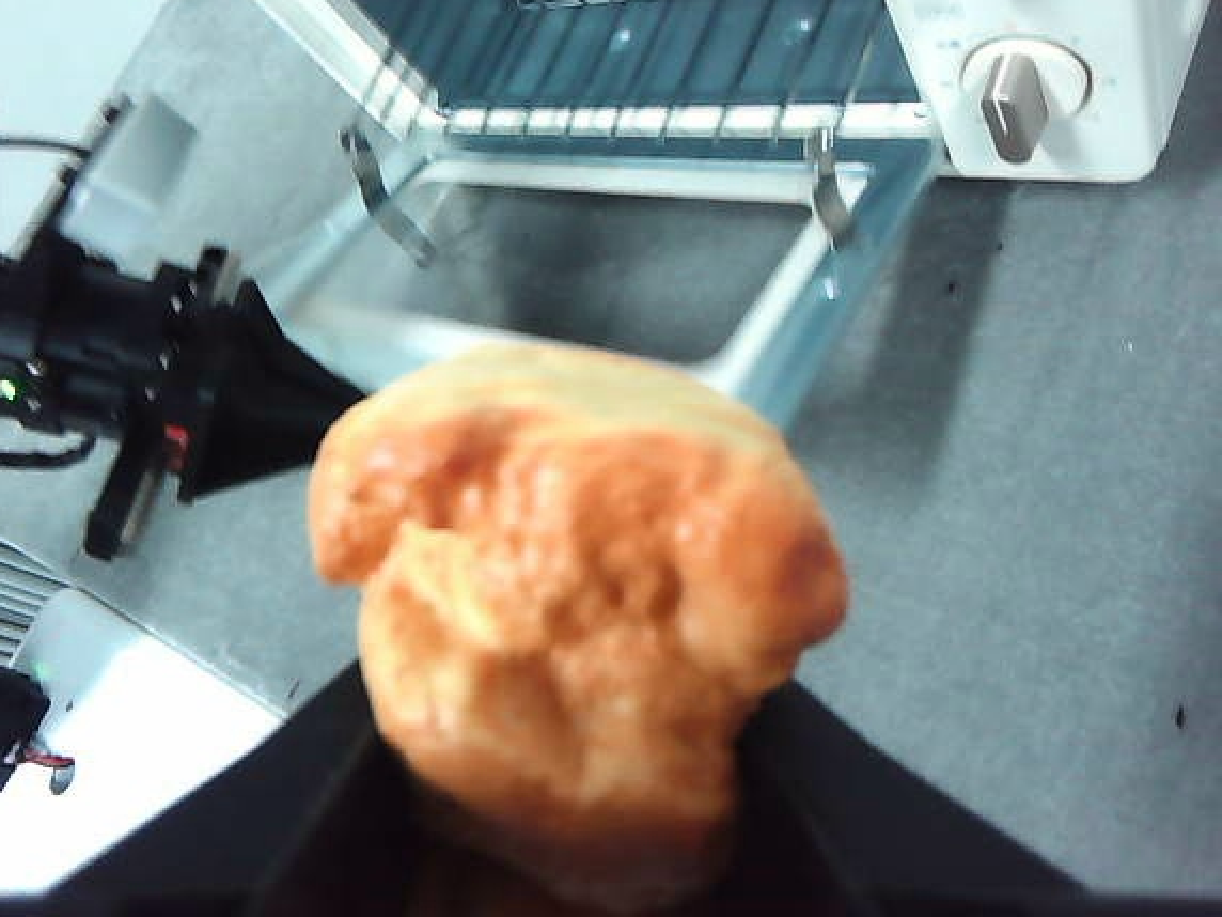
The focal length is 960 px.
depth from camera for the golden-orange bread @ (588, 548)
~7.9 centimeters
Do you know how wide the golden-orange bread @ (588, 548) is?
~4.5 centimeters
